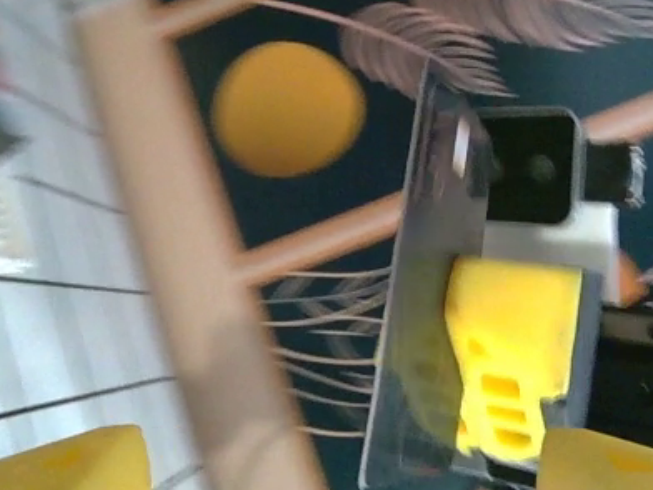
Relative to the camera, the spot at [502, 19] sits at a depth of 810 mm.
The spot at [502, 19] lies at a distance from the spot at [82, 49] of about 543 mm.
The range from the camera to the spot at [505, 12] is 811 mm.
